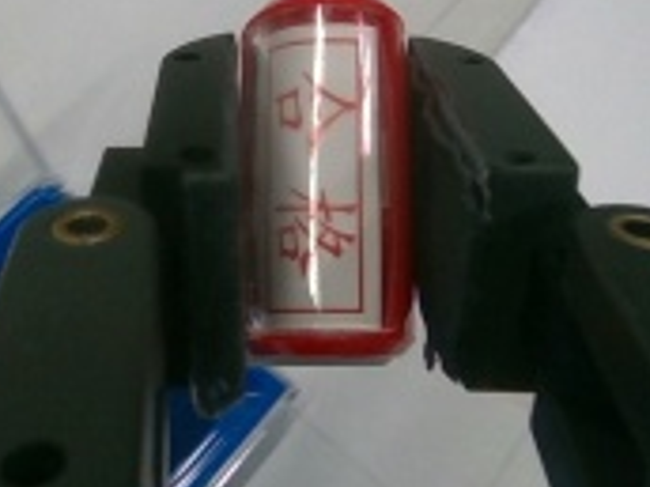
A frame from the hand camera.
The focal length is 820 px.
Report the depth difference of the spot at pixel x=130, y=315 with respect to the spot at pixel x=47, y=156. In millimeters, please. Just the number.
-163
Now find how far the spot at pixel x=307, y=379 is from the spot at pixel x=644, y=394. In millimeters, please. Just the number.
155
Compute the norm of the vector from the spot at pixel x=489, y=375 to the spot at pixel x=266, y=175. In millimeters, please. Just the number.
36
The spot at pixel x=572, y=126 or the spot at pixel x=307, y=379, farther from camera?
spot at pixel x=572, y=126
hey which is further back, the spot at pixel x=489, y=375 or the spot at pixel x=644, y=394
spot at pixel x=489, y=375
